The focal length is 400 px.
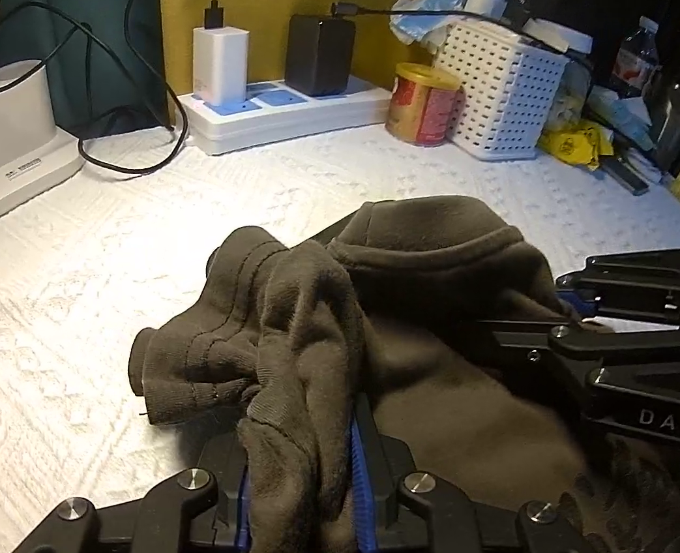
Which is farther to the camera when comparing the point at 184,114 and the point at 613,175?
the point at 613,175

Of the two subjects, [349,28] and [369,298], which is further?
[349,28]

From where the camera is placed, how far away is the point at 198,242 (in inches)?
7.70

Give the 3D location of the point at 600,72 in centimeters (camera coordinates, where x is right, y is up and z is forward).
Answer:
(43.5, 34.3, 49.9)

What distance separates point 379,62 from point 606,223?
10.47 inches

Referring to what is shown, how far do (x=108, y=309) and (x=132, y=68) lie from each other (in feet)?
0.71

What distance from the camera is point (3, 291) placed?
0.472 feet

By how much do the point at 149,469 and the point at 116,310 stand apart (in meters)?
0.07

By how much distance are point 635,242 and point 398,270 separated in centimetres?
30.6

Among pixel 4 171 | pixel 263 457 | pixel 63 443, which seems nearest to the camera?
pixel 263 457

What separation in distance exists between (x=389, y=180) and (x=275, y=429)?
218 mm

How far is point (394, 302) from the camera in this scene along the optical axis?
14.1 centimetres

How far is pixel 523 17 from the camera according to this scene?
12.24 inches

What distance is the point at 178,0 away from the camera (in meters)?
0.23

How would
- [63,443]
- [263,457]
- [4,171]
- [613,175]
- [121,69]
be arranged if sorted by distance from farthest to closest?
[613,175]
[121,69]
[4,171]
[63,443]
[263,457]

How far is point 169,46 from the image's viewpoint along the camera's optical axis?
0.818ft

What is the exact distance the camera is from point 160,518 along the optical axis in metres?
0.06

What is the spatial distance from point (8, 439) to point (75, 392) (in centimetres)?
3.5

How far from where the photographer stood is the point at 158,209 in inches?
8.25

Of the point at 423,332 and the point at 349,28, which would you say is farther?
the point at 349,28

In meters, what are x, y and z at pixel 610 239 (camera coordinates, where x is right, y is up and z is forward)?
(0.234, 0.036, 0.289)

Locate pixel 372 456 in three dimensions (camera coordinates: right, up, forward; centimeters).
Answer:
(0.8, -4.1, 8.5)

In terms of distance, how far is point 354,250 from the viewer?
13.5 cm
